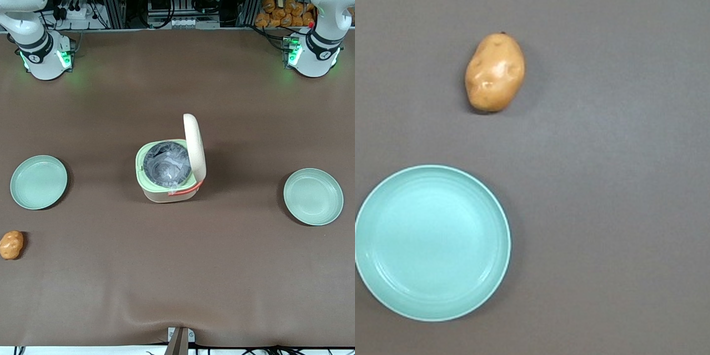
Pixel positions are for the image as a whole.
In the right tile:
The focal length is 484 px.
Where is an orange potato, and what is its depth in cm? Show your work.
Location: (495, 70)
Edge pixels: (476, 108), (514, 38)
Size in the image = √((514 − 476)² + (108 − 38)²) = 80 px
True size ≈ 9.1 cm
Distance = focal length × true size / size in the image = 484 × 9.1 / 80 = 55.1 cm
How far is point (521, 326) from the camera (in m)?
0.629
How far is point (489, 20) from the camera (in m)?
0.597
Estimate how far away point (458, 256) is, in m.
0.614
